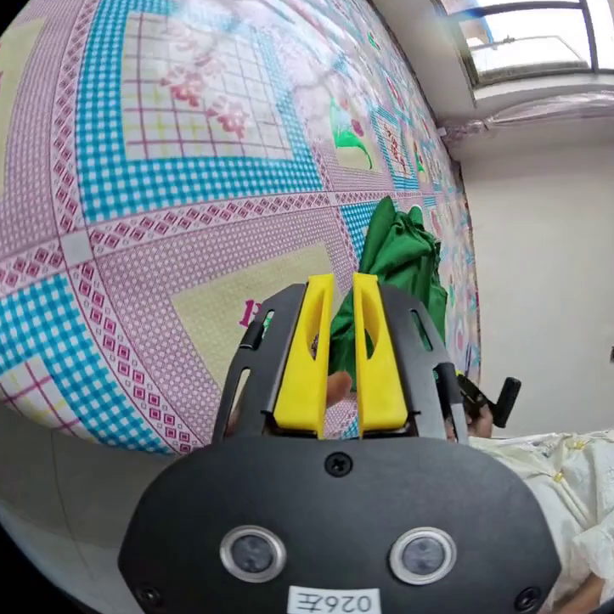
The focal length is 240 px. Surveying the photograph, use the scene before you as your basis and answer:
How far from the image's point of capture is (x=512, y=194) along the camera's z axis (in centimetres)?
138.0

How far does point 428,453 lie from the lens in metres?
0.047

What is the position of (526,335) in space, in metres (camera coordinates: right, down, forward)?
(1.596, 0.262, 1.270)

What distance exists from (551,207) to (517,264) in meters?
0.606

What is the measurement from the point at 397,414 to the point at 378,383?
0.040 feet

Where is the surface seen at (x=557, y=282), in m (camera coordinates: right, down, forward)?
(1.829, -0.125, 1.103)

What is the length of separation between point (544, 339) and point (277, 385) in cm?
203.2

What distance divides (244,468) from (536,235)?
7.344 feet

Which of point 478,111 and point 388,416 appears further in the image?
point 478,111

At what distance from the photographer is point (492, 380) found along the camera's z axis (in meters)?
1.408

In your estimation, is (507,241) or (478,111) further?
(507,241)

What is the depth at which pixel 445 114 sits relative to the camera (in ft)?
3.786

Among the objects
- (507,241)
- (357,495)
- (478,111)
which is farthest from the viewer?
(507,241)

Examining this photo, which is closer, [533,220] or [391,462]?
[391,462]

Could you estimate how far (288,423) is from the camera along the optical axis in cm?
6.7

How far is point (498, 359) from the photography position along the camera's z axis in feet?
4.613

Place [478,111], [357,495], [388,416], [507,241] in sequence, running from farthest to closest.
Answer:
[507,241], [478,111], [388,416], [357,495]

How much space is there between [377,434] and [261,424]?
0.034 meters

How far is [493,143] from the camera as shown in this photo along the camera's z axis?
1184 mm

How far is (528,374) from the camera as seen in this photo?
1.210 meters

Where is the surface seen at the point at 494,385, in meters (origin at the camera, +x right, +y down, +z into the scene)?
(1.382, 0.644, 1.389)

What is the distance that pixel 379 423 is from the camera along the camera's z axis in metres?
0.063

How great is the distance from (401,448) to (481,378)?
1999mm
